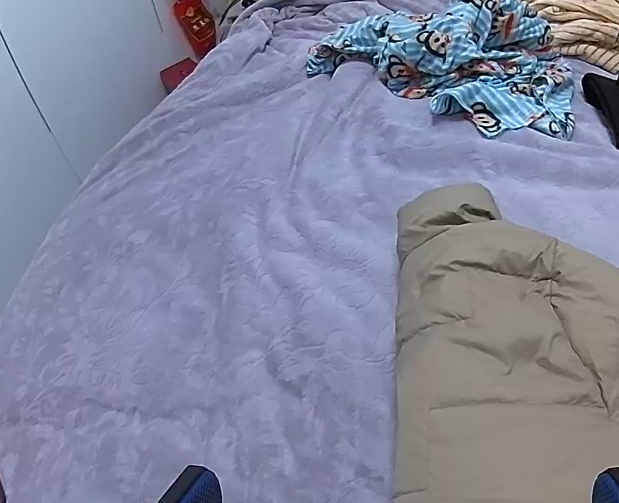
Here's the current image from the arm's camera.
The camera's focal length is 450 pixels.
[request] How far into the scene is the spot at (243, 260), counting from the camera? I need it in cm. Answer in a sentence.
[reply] The spot at (243, 260) sits 55.6 cm from the camera.
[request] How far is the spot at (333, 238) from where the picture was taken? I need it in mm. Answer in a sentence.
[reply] The camera is separated from the spot at (333, 238) by 559 mm.
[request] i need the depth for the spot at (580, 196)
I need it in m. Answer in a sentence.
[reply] Measured from the camera, the spot at (580, 196) is 0.537 m away.
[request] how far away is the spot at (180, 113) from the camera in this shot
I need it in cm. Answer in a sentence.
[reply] From where the picture was taken, the spot at (180, 113) is about 81.0 cm away.
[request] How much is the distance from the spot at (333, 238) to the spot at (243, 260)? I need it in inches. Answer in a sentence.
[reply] Measured in 3D, the distance from the spot at (333, 238) to the spot at (243, 260) is 4.5 in.
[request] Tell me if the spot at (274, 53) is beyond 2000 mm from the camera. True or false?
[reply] False.
